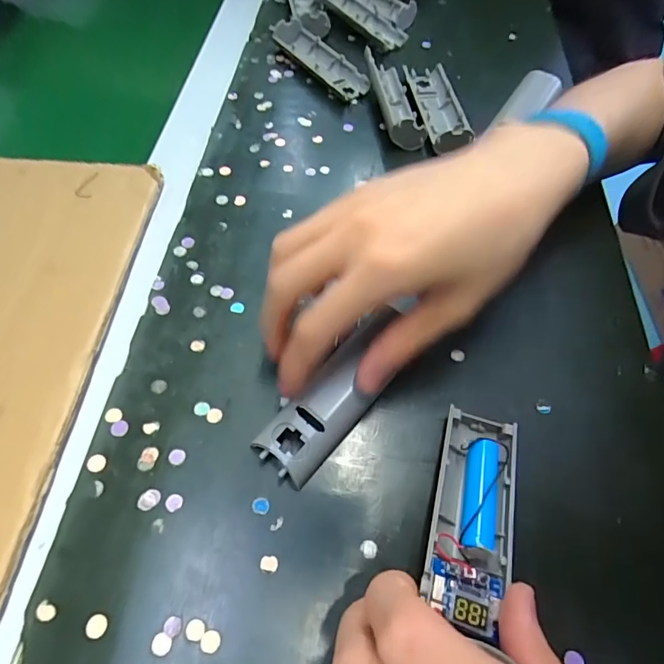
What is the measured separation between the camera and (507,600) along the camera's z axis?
0.540 ft

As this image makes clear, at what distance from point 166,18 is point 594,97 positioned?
0.965 m

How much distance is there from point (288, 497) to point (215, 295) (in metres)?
0.128

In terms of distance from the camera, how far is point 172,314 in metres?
0.257

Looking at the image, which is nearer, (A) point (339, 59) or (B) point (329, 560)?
(B) point (329, 560)

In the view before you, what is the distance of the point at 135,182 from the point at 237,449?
198mm

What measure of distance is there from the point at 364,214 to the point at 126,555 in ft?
0.615

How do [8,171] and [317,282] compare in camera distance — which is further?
[8,171]

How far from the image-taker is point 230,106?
1.165 ft

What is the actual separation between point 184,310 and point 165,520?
0.116m

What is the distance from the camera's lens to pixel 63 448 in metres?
0.212

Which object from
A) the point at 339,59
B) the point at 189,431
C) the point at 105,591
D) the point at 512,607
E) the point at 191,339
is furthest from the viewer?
the point at 339,59

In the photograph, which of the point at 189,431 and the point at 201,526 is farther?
the point at 189,431

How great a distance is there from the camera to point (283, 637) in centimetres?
18.2

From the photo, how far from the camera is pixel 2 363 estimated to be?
0.226 metres

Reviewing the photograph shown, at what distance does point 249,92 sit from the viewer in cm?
36.5

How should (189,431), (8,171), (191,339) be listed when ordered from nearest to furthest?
(189,431)
(191,339)
(8,171)

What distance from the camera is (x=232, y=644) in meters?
0.179

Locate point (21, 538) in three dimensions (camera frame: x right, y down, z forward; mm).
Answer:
(-138, 91, 190)

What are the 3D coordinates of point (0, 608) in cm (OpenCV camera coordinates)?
(-13.7, 11.5, 17.8)

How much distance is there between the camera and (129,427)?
223 millimetres

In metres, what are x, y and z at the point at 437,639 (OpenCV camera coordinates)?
(0.027, 0.079, 0.110)

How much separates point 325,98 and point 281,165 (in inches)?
3.58
